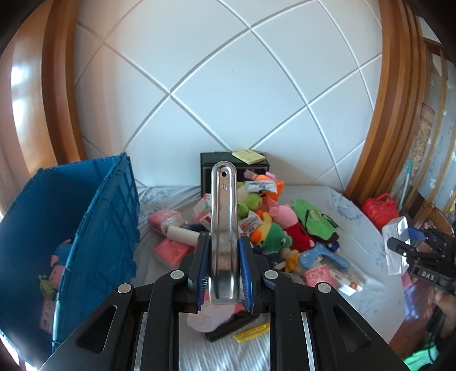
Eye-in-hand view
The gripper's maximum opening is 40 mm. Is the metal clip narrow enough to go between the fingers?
yes
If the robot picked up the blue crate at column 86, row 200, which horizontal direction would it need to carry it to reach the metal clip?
right
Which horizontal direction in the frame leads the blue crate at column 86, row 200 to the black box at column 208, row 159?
right
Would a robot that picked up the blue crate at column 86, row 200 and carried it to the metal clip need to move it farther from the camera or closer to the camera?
closer
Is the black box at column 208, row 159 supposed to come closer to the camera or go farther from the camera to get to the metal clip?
closer
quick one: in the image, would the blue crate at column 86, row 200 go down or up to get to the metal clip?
down
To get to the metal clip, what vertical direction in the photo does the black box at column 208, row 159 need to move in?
down
